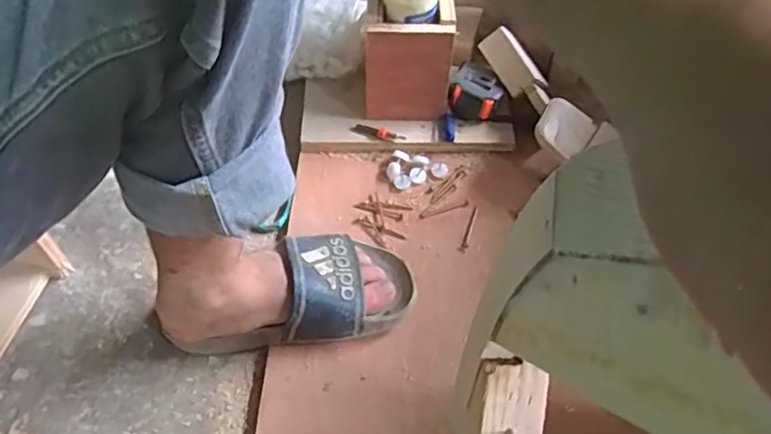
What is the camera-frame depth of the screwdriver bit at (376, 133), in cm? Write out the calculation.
Edge pixels: (354, 126), (405, 140)
Physical size across the view ≈ 6.5 cm
Size in pixels = √((405 - 354)² + (140 - 126)²) = 53 px
Focal length ≈ 600 px
Distance = focal length × physical size / size in pixels = 600 × 6.5 / 53 = 73.6 cm
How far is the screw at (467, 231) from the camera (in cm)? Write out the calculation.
Edge pixels: (477, 206), (462, 252)
Physical size across the view ≈ 5.4 cm
Size in pixels = √((477 - 462)² + (252 - 206)²) = 48 px
Distance = focal length × physical size / size in pixels = 600 × 5.4 / 48 = 67.5 cm
